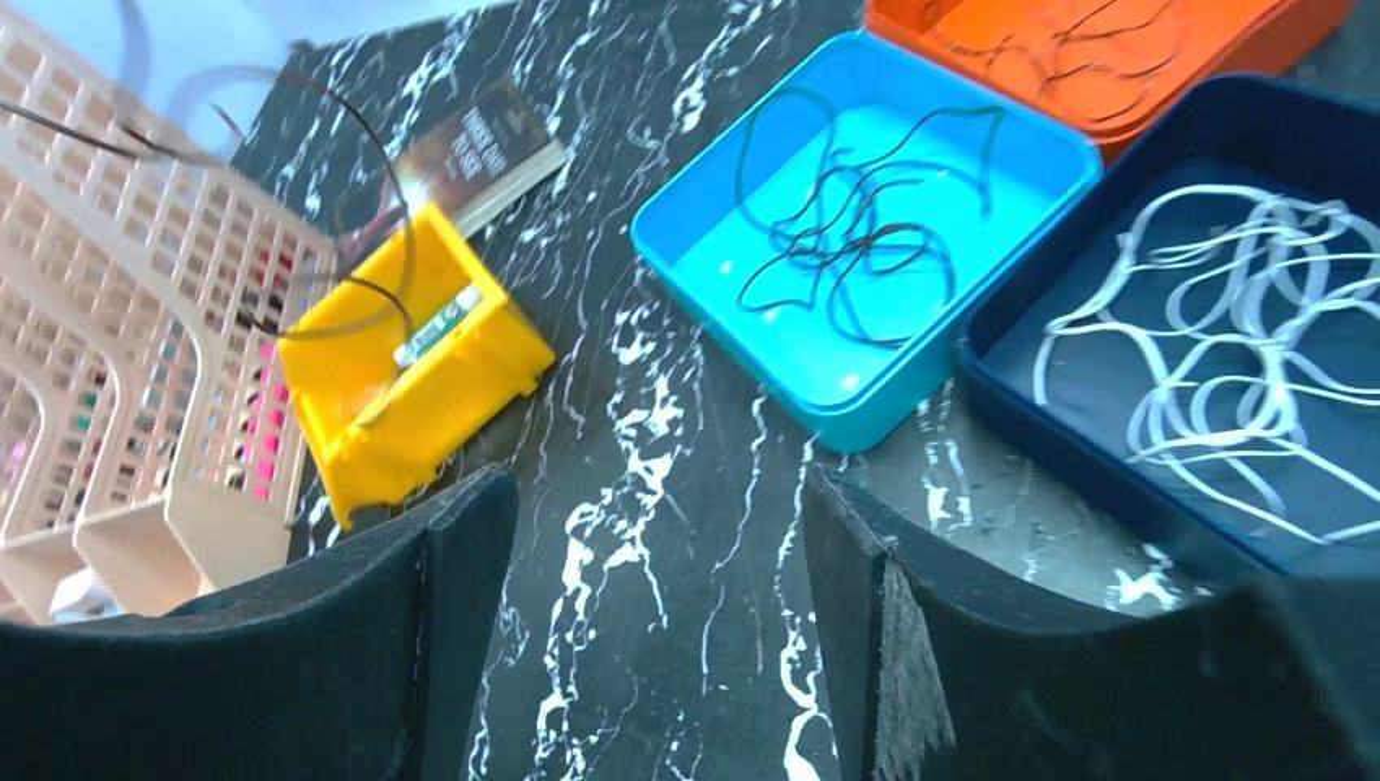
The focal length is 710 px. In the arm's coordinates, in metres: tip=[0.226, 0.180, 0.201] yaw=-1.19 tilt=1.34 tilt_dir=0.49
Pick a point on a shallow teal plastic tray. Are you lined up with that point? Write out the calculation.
Shallow teal plastic tray: at (793, 349)
Spot straight below the gripper: (841, 604)
Error right in the image ≈ -0.011 m
Error up in the image ≈ 0.126 m
Image right, in the arm's axes = (cos(yaw), sin(yaw)) = (cos(-1.19), sin(-1.19)) = (0.372, -0.928)
Image up, in the arm's axes = (-sin(yaw), cos(yaw)) = (0.928, 0.372)
Move = error right * image right + error up * image up = -0.011 * (0.372, -0.928) + 0.126 * (0.928, 0.372) = (0.113, 0.057) m
Goal = tip + move = (0.226, 0.180) + (0.113, 0.057) = (0.339, 0.237) m
Distance to move = sqrt(0.113^2 + 0.057^2) = 0.127 m
Lined up (within 0.02 m)? 0.127 >= 0.02, so no
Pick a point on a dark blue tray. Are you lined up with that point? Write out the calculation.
Dark blue tray: at (1252, 130)
Spot straight below the gripper: (841, 604)
Error right in the image ≈ 0.193 m
Error up in the image ≈ 0.170 m
Image right, in the arm's axes = (cos(yaw), sin(yaw)) = (cos(-1.19), sin(-1.19)) = (0.372, -0.928)
Image up, in the arm's axes = (-sin(yaw), cos(yaw)) = (0.928, 0.372)
Move = error right * image right + error up * image up = 0.193 * (0.372, -0.928) + 0.170 * (0.928, 0.372) = (0.230, -0.116) m
Goal = tip + move = (0.226, 0.180) + (0.230, -0.116) = (0.456, 0.064) m
Distance to move = sqrt(0.230^2 + (-0.116)^2) = 0.258 m
Lined up (within 0.02 m)? 0.258 >= 0.02, so no
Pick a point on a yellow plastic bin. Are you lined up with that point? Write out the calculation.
Yellow plastic bin: at (386, 422)
Spot straight below the gripper: (841, 604)
Error right in the image ≈ -0.226 m
Error up in the image ≈ 0.106 m
Image right, in the arm's axes = (cos(yaw), sin(yaw)) = (cos(-1.19), sin(-1.19)) = (0.372, -0.928)
Image up, in the arm's axes = (-sin(yaw), cos(yaw)) = (0.928, 0.372)
Move = error right * image right + error up * image up = -0.226 * (0.372, -0.928) + 0.106 * (0.928, 0.372) = (0.014, 0.249) m
Goal = tip + move = (0.226, 0.180) + (0.014, 0.249) = (0.240, 0.429) m
Distance to move = sqrt(0.014^2 + 0.249^2) = 0.249 m
Lined up (within 0.02 m)? 0.249 >= 0.02, so no
